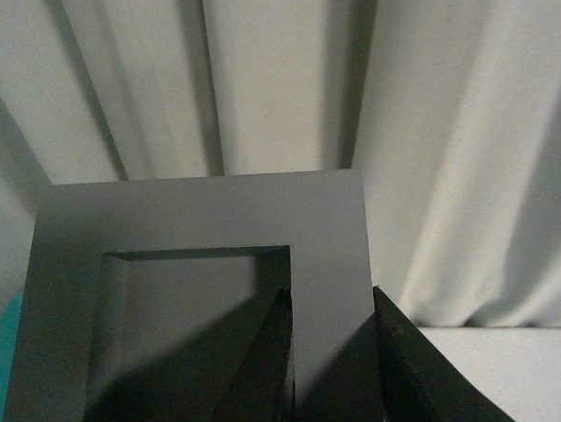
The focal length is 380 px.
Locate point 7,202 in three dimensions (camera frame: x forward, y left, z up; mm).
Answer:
(365, 266, 9)

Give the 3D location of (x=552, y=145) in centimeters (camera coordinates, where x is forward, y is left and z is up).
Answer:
(29.6, -21.8, 5.3)

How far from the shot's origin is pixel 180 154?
0.292m

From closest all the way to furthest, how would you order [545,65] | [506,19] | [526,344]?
1. [506,19]
2. [545,65]
3. [526,344]

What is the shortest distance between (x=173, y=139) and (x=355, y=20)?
0.497ft

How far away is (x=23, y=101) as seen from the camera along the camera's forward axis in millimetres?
268

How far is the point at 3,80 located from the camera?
258 millimetres

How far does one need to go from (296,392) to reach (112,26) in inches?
9.37

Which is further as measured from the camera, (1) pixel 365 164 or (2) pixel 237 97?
(1) pixel 365 164

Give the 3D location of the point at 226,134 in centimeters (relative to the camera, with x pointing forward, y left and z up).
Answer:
(28.3, 4.1, 5.7)

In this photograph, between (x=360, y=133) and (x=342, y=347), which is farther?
(x=360, y=133)

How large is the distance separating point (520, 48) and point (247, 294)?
0.815 ft

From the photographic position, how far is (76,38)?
241mm

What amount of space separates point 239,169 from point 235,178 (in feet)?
0.679

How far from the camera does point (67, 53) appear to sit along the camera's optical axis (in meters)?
0.259

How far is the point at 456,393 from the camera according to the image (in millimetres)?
64

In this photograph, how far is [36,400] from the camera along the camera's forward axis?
90mm

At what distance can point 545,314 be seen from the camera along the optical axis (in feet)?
1.511

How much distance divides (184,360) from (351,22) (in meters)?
0.229

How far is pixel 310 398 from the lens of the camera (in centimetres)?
8.2

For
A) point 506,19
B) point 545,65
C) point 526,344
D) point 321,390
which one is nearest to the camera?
point 321,390

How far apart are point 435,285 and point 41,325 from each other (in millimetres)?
420

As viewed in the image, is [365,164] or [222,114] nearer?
[222,114]
